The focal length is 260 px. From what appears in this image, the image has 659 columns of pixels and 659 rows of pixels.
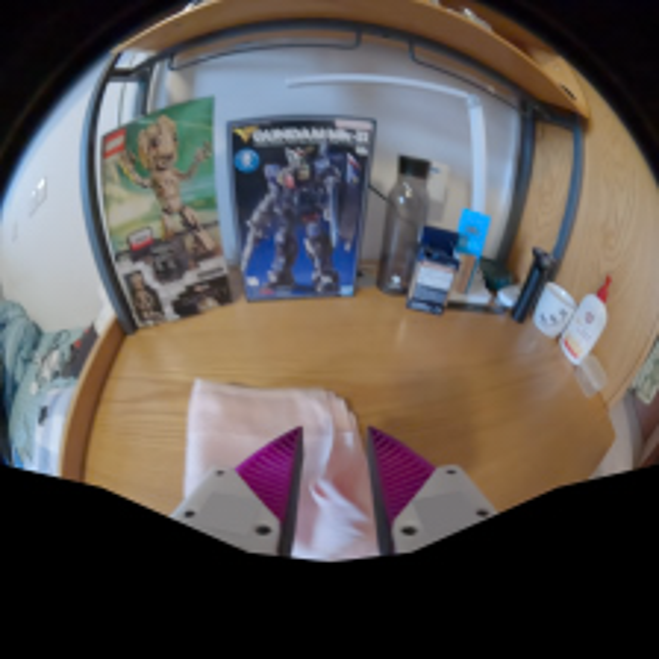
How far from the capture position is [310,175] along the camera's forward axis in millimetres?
300

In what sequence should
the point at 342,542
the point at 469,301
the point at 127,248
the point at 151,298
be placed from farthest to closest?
the point at 469,301 → the point at 151,298 → the point at 127,248 → the point at 342,542

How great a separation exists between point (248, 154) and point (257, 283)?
21.5cm

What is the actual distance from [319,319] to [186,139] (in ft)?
1.184

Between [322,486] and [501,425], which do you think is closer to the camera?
[322,486]

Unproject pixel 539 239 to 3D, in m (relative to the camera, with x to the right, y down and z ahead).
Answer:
(0.540, -0.229, 0.459)

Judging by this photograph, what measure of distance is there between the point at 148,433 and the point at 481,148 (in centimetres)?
68.9

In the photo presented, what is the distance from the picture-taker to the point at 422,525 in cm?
6.3

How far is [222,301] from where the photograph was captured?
426 millimetres

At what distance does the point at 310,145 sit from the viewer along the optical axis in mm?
269

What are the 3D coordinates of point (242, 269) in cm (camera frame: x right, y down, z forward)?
(-14.1, -9.6, 39.4)

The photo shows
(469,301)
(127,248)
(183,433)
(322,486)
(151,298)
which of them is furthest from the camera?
(469,301)

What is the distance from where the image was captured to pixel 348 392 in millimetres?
319

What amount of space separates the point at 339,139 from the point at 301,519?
434 mm

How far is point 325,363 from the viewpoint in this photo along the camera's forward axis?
353mm

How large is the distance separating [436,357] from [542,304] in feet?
1.044

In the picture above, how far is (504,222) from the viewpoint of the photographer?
552mm

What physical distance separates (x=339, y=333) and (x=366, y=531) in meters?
0.283

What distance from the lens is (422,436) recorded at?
0.893 feet

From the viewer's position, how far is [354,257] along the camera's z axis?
409mm

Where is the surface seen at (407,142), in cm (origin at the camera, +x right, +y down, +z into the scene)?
(16.3, -39.0, 41.6)

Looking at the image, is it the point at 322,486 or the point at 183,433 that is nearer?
the point at 322,486

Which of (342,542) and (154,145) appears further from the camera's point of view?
(154,145)
